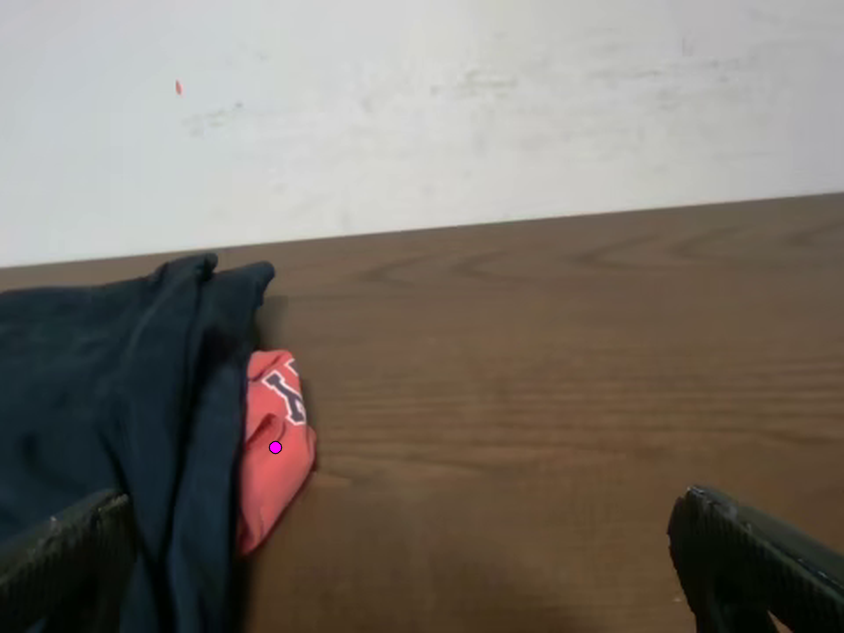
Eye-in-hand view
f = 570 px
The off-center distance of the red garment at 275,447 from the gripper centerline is 71 mm left.
